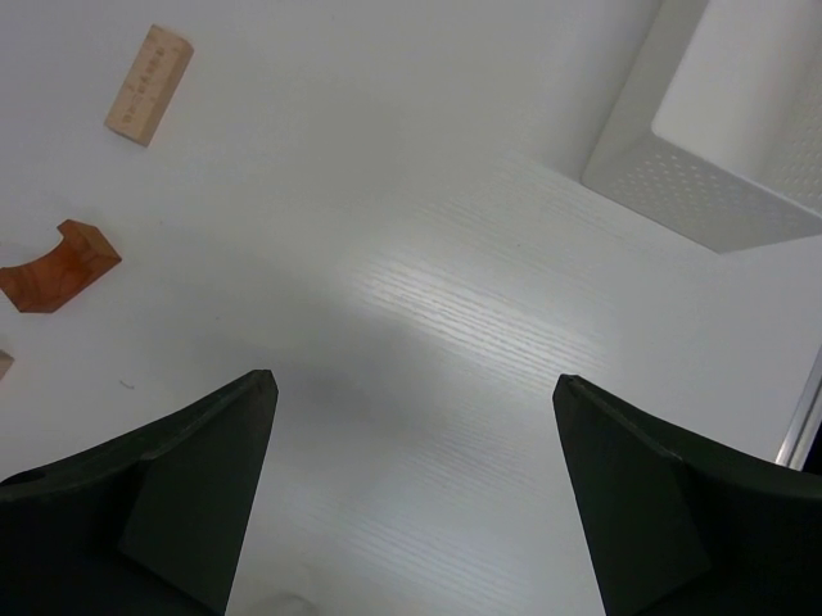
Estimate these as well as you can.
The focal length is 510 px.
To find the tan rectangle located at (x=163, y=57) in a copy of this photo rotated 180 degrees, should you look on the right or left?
right
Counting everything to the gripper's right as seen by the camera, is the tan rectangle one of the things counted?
no
